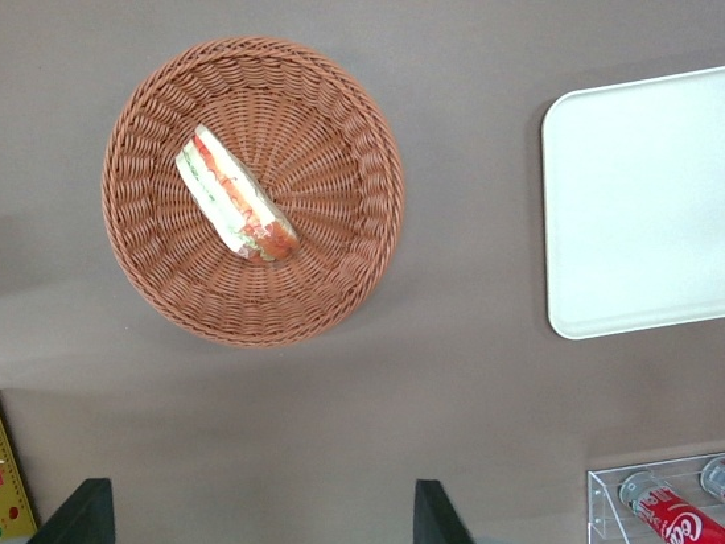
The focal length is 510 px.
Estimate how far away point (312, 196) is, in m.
0.535
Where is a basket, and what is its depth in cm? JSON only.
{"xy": [330, 266], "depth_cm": 55.4}
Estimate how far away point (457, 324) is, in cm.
58.6
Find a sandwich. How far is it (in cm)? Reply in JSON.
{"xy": [234, 197], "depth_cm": 44.7}
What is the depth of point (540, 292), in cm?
57.6
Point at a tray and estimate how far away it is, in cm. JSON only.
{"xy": [646, 197], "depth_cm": 54.9}
